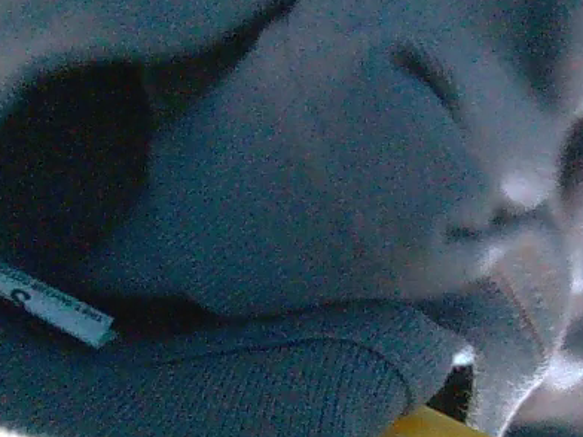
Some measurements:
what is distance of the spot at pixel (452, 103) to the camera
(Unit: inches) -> roughly 3.7 inches
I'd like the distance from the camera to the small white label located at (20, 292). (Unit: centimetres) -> roughly 9.8 centimetres
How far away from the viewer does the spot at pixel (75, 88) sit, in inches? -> roughly 4.5 inches
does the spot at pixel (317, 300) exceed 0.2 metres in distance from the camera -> no
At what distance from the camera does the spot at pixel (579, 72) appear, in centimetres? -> roughly 11.3 centimetres
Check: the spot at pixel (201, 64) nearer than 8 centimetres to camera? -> no
